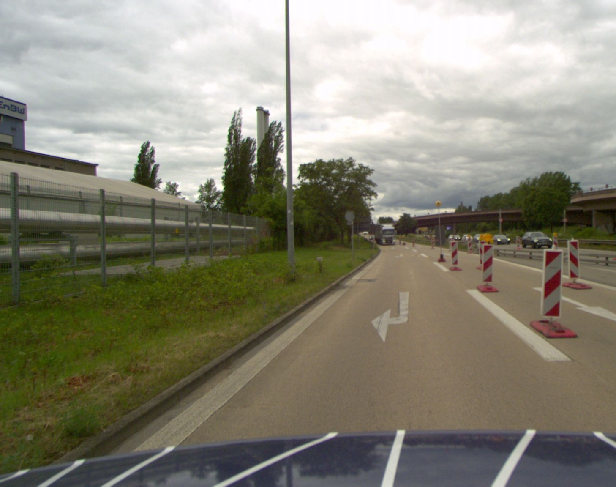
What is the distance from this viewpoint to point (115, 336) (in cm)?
709

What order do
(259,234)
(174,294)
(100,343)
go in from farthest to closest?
(259,234), (174,294), (100,343)

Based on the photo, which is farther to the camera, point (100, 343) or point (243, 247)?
point (243, 247)

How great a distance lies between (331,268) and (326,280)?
4.93 meters

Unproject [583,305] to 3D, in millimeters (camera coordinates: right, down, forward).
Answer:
(6098, 1405, 7372)

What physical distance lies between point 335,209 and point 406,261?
75.1 ft

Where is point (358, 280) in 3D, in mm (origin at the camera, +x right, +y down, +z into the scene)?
(2114, 1434, 14971)

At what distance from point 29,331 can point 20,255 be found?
7.06ft

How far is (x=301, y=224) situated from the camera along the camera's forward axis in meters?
35.5

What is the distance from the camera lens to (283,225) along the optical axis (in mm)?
30984

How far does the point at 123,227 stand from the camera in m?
12.3

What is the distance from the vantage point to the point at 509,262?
19.3 m

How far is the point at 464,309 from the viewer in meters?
8.01

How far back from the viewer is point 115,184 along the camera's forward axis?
4879 centimetres

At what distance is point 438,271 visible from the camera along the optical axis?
53.9 ft

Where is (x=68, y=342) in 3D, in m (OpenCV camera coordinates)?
(-3.49, 1.52, 7.03)

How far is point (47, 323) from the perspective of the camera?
8.03m

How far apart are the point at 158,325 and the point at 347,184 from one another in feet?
118

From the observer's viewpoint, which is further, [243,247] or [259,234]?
[259,234]

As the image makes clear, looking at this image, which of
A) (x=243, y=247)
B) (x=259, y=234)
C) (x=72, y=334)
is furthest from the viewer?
(x=259, y=234)

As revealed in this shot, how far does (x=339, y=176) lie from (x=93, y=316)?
36.0m

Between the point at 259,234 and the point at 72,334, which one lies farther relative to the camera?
the point at 259,234

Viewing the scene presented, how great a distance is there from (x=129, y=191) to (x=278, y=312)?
42.6m
